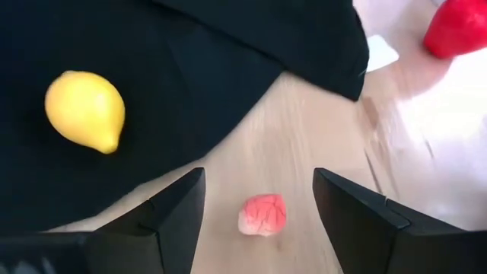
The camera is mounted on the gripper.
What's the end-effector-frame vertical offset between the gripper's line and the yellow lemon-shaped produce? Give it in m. Move 0.02 meters up.
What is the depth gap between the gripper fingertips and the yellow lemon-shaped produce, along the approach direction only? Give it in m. About 0.05 meters along the axis.
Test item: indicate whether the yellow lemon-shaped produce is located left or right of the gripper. I'm going with left.
